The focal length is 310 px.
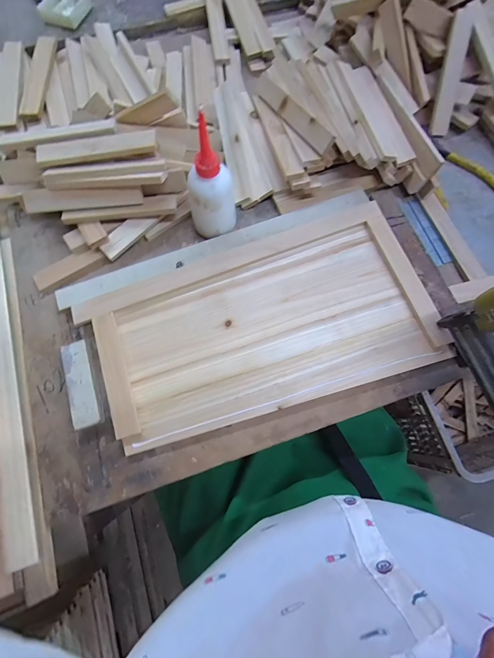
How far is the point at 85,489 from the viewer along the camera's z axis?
13.90 inches

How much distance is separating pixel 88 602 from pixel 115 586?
0.252 m

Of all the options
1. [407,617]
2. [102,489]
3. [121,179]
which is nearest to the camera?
[407,617]

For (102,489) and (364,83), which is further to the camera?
(364,83)

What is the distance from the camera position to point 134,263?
17.50 inches

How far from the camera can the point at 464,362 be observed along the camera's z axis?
0.392 meters

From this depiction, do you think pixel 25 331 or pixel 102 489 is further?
pixel 25 331

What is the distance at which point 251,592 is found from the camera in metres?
0.232

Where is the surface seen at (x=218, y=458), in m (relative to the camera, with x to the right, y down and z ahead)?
(-0.034, 0.155, 0.368)

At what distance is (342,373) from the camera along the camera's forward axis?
39.2 cm

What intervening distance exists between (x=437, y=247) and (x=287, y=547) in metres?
0.439

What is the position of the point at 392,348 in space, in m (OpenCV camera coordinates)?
(0.190, 0.026, 0.403)

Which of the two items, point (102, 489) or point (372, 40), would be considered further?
point (372, 40)

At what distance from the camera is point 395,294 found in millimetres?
424

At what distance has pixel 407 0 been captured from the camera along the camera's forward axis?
17.91 inches

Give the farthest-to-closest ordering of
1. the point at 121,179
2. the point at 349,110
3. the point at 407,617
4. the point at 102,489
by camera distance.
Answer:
1. the point at 349,110
2. the point at 121,179
3. the point at 102,489
4. the point at 407,617

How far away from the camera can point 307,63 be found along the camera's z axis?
50.9 cm

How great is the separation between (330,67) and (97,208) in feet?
1.435

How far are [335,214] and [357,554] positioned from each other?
1.359 feet

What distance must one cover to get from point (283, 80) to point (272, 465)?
582 mm

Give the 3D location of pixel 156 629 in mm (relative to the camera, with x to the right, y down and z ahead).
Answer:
(-61, 204, 209)

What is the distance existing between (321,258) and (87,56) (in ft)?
1.681

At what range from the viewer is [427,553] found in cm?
25.5
